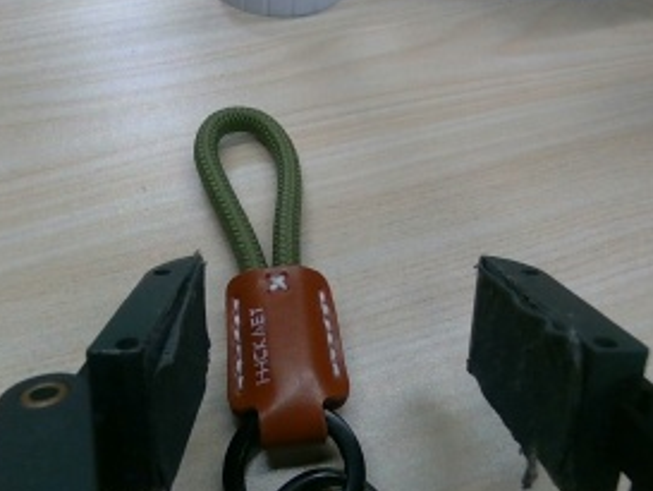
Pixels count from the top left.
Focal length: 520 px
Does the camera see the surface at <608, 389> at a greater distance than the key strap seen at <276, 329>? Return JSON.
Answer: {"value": false}
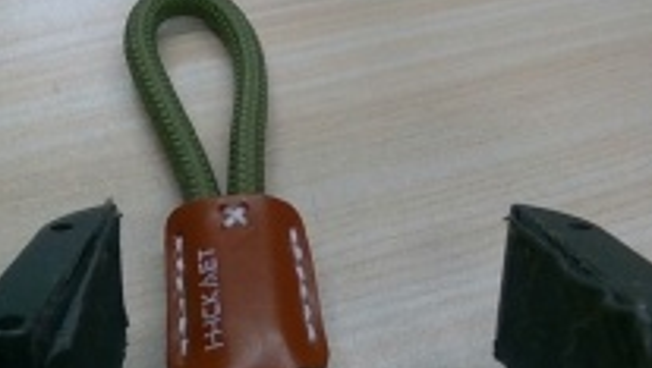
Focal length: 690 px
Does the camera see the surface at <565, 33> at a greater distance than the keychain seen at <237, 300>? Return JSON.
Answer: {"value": true}
